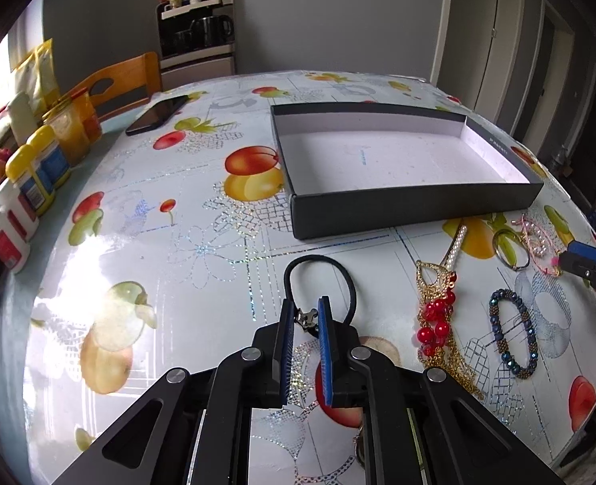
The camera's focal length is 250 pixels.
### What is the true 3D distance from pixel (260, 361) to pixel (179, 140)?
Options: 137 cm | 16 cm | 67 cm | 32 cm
32 cm

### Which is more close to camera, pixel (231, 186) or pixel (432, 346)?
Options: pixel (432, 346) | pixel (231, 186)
pixel (432, 346)

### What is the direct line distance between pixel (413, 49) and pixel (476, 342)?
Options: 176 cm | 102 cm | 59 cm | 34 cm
176 cm

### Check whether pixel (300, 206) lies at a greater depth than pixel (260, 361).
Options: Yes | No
Yes

